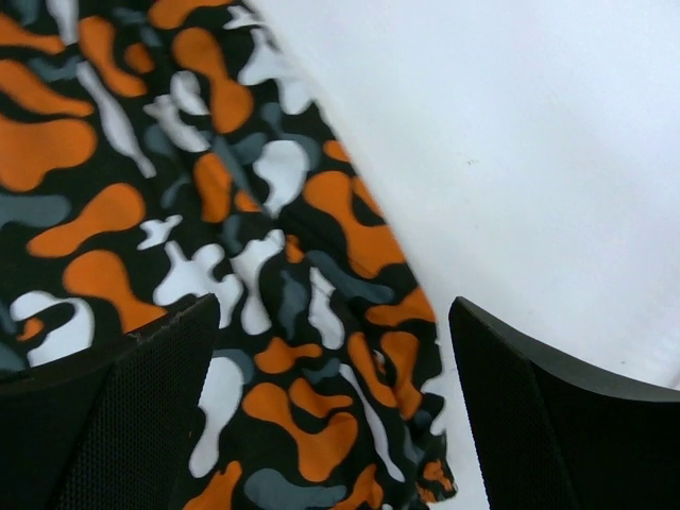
**Give the 3D distance separating the spot at pixel (387, 158) and the spot at pixel (462, 40). Report lengths in centimetres.**
9

**Tell me how far it is between the spot at pixel (81, 429) and the spot at pixel (1, 256). Report lengths in centimetres.**
19

**What depth does the camera see the spot at pixel (81, 429) at in centimetres?**
7

**Looking at this photo, is the spot at pixel (1, 256) or the spot at pixel (462, 40) farther from where the picture was taken?**
spot at pixel (462, 40)

